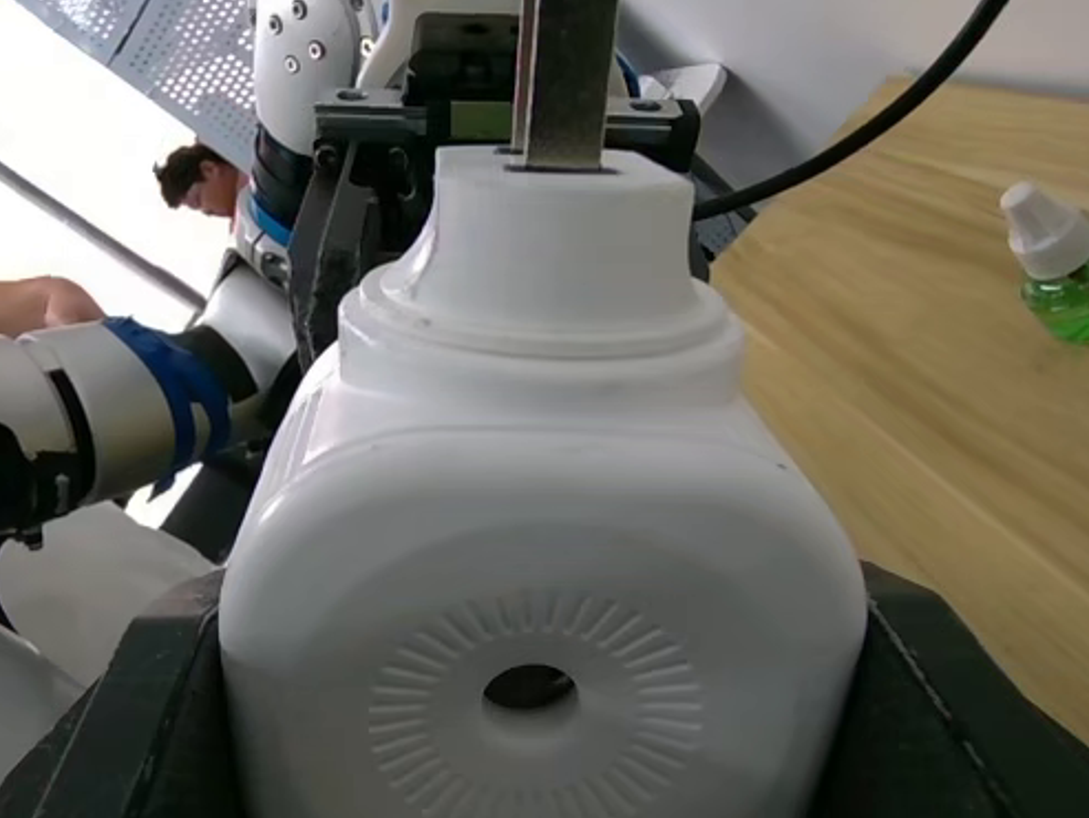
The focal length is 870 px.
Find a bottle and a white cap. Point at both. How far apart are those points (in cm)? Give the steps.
Bottle: pixel (1085, 286), depth ≈ 37.4 cm
White cap: pixel (1054, 237), depth ≈ 36.4 cm
Difference in the image plane ≈ 2.8 cm
Depth difference = 37.4 - 36.4 = 1.0 cm
Straight-line distance = √(difference in the image plane² + depth difference²) = √(2.8² + 1.0²) = 3.0 cm
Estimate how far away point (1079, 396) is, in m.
0.383
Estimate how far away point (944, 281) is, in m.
0.490
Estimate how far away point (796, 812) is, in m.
0.083
